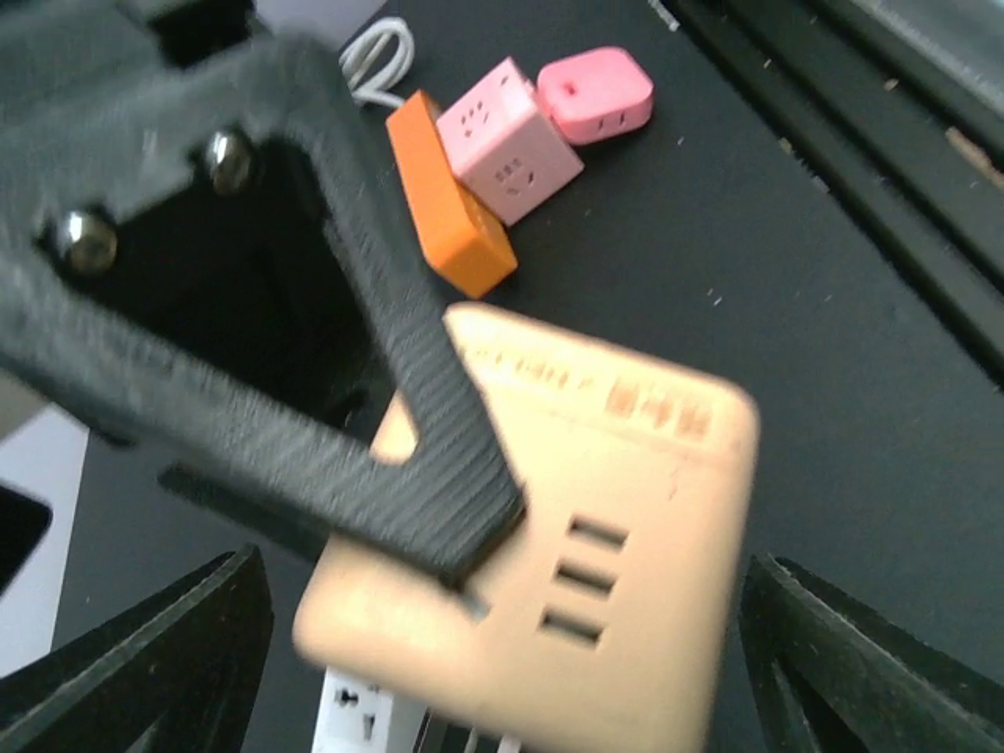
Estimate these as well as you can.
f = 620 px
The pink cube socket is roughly six centimetres across.
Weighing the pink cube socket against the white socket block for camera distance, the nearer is the white socket block.
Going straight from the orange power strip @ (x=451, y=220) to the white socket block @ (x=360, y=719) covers twenty-five centimetres.
